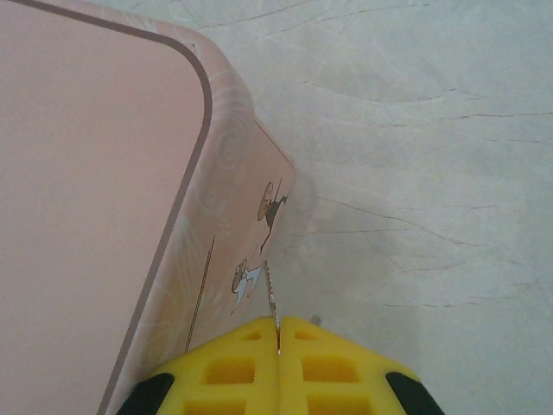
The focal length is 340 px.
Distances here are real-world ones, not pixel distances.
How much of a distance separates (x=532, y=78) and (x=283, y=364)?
0.440ft

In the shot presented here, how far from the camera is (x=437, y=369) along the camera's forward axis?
0.408 ft

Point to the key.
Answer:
[271, 294]

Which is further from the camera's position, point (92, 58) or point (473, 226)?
point (473, 226)

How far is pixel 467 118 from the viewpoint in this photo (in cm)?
12.7

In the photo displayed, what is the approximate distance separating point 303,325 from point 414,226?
68 millimetres

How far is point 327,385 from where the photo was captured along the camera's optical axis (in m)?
0.06

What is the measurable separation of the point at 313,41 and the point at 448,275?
108 mm

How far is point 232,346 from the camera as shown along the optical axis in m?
0.07

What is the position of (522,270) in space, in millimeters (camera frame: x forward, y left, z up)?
(120, -89, -22)

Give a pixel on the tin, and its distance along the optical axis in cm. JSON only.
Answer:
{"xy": [95, 164], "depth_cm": 7.8}

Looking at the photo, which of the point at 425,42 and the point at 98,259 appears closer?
the point at 98,259

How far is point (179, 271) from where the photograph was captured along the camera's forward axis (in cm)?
7.6

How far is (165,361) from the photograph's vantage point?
7.1cm

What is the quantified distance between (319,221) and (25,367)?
0.331 ft

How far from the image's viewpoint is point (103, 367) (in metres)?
0.07

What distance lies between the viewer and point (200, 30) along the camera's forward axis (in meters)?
0.15

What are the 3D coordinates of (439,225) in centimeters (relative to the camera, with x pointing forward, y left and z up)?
(12.7, -6.3, -0.6)
